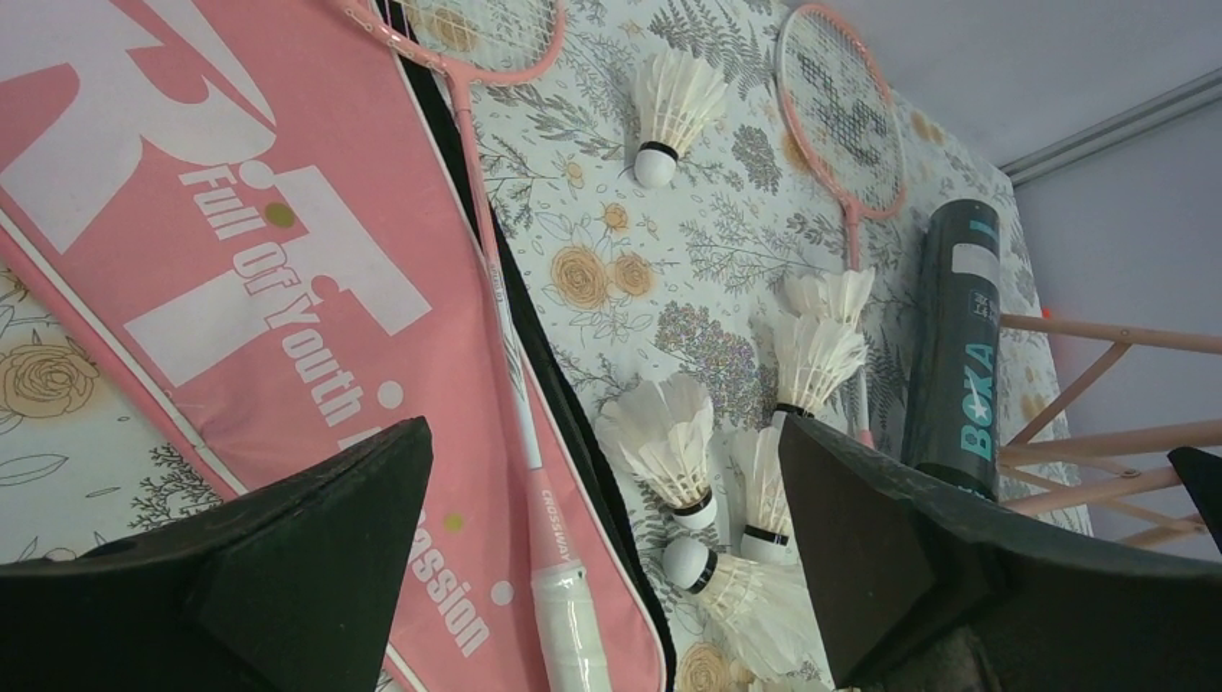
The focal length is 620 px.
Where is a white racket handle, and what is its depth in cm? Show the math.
Location: (574, 656)
Edges: (539, 637), (597, 625)
Span in pixels = √((597 - 539)² + (637 - 625)²) = 59 px
Real span ≈ 2.5 cm
Distance = focal length × real span / span in pixels = 620 × 2.5 / 59 = 26.3 cm
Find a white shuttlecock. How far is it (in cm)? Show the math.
Location: (654, 424)
Edges: (606, 453), (705, 451)
Span in pixels = √((705 - 606)² + (453 - 451)²) = 99 px
Real span ≈ 5.1 cm
Distance = focal length × real span / span in pixels = 620 × 5.1 / 99 = 31.9 cm
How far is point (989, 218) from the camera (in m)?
0.611
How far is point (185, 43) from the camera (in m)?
0.250
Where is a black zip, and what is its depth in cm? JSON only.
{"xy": [591, 464], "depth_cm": 31.7}
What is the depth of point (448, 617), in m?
0.257
